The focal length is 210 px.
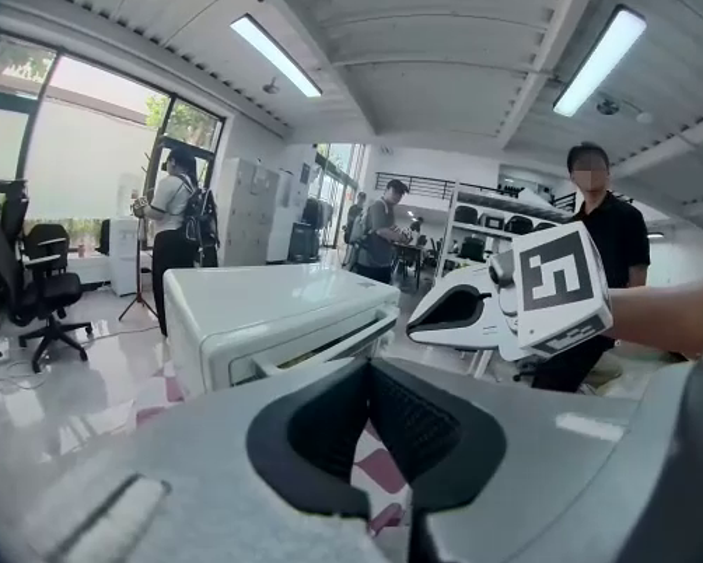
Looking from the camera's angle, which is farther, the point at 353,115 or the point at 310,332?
the point at 353,115

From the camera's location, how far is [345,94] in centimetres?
187.8

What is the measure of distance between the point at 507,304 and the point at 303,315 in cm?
23.1

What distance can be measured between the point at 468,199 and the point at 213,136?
373.2 cm

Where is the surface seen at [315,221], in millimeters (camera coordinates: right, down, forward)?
(-715, -1171, 4043)

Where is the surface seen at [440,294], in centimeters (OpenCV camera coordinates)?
(10.2, 1.7, 23.2)

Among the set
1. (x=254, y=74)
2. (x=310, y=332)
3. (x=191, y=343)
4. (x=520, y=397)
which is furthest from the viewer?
(x=254, y=74)

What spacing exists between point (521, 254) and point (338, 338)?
26.3 cm

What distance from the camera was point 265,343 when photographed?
0.217m

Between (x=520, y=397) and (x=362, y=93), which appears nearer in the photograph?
(x=520, y=397)

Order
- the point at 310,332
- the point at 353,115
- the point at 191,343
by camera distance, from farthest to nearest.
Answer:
the point at 353,115 → the point at 310,332 → the point at 191,343

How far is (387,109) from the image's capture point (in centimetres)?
229.3

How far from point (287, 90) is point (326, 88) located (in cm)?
58.1

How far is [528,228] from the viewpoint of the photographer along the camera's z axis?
2032mm

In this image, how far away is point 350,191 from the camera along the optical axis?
4.038 meters

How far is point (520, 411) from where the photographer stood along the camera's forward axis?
52 mm

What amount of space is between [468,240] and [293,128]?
3.575m

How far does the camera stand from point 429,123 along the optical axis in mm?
2399

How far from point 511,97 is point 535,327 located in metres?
2.787

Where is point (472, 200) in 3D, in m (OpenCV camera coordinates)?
(1.506, -0.974, 2.264)

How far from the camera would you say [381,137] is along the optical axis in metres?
2.794

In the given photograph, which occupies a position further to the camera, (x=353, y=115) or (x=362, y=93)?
(x=353, y=115)

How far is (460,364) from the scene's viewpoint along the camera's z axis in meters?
1.900
